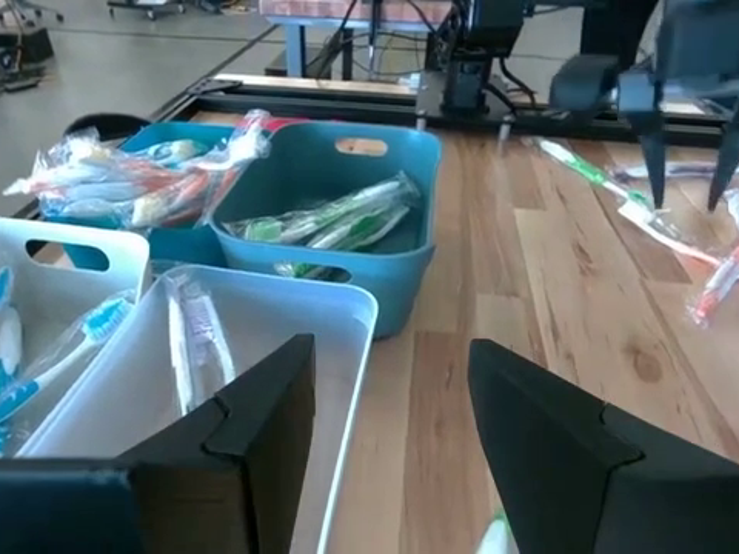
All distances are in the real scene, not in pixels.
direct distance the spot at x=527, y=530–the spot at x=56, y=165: 35.8 cm.
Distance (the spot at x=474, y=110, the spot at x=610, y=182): 20.0 cm.
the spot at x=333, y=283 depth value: 27.7 cm.
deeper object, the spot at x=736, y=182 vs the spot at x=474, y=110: The spot at x=474, y=110.
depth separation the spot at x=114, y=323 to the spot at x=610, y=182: 27.5 cm.
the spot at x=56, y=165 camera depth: 32.4 cm.
